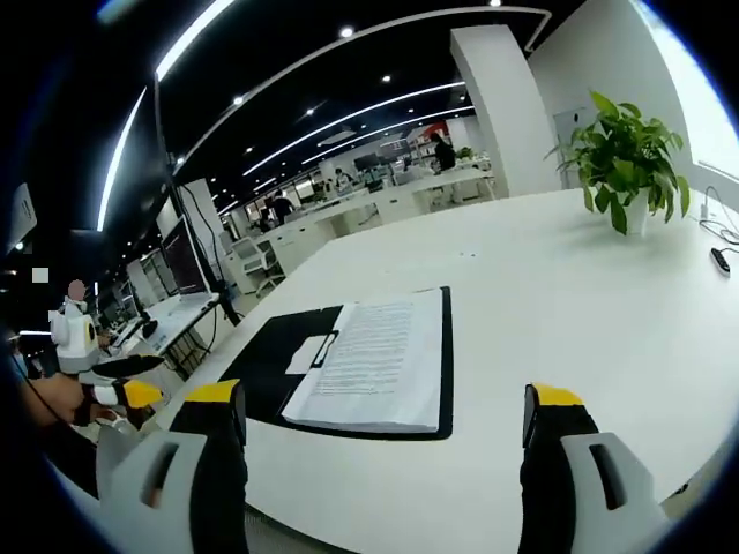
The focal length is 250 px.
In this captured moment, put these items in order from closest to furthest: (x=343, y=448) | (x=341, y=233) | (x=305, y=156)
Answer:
1. (x=343, y=448)
2. (x=341, y=233)
3. (x=305, y=156)

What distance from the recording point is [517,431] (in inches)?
7.31

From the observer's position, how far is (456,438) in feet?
0.688

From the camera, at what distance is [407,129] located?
5.399 meters

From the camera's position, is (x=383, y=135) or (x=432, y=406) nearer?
(x=432, y=406)

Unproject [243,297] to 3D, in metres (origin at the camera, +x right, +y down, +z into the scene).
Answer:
(-2.113, 0.233, 3.373)

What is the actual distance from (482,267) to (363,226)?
3913 mm

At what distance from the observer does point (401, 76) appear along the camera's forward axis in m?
3.378

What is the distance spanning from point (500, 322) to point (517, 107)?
281.7 cm

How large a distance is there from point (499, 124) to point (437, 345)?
274.7cm

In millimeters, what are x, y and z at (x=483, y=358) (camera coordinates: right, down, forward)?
(139, 102, 294)

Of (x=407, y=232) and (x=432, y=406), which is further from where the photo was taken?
(x=407, y=232)

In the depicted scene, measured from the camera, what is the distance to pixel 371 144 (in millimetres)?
5537

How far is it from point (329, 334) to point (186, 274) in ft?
1.759

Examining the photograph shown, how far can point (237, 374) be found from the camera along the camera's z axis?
0.440 m

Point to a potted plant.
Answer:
(624,150)

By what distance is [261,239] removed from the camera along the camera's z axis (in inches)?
117.61

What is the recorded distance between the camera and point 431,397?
0.258 m
